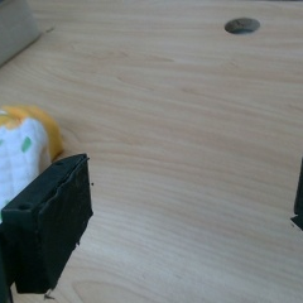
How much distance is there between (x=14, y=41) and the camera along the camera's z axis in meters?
0.443

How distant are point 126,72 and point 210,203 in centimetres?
21.9

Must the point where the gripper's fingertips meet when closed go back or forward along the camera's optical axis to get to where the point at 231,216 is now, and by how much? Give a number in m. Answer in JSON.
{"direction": "forward", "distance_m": 0.092}

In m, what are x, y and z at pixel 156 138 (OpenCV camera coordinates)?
(0.005, -0.013, 0.274)

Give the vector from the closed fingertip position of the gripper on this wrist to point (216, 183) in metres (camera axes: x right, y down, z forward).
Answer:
(0.038, 0.020, 0.114)

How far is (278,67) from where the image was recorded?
30.7 centimetres

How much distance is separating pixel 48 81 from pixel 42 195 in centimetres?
34.8

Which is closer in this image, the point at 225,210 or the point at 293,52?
the point at 225,210

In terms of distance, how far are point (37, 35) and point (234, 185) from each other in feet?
1.399

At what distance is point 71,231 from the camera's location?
82 mm

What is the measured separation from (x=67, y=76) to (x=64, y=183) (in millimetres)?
337

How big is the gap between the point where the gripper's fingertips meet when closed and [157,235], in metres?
0.112

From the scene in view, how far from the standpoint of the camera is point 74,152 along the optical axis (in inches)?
11.21

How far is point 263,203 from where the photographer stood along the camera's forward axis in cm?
20.5

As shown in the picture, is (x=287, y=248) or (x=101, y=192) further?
(x=101, y=192)

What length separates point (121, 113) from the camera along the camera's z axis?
309mm

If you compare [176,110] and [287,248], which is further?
[176,110]

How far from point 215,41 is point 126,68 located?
0.126 m

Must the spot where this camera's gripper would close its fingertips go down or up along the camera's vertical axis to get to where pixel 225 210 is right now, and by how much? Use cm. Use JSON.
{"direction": "down", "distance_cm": 3.9}

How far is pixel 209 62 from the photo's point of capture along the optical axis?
1.115 ft

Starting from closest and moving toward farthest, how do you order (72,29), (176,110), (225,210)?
(225,210)
(176,110)
(72,29)

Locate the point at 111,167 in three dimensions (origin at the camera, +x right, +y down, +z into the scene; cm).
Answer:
(-3.7, 1.5, 26.1)

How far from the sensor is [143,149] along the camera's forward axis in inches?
10.51

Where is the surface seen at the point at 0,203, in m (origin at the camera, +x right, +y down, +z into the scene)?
(-0.104, 0.036, 0.196)

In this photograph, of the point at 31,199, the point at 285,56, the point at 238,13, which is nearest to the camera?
the point at 31,199

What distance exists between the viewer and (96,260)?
0.672ft

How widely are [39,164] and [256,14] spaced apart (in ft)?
1.209
